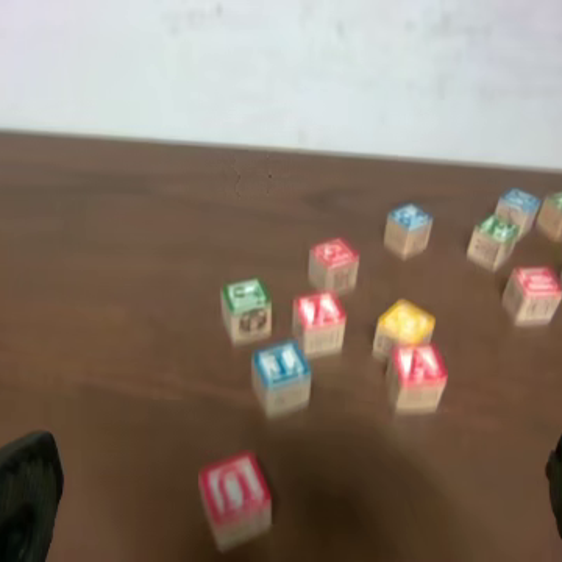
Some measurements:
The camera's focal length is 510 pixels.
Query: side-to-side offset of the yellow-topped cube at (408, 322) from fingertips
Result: 7.3 cm right
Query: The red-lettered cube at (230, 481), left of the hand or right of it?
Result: left
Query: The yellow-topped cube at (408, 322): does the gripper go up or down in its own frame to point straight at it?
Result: down
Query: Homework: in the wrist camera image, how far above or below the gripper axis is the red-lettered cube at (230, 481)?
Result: 13.5 cm down
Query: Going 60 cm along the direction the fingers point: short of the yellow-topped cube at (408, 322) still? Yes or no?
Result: no
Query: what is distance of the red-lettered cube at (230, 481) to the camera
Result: 26.1 cm
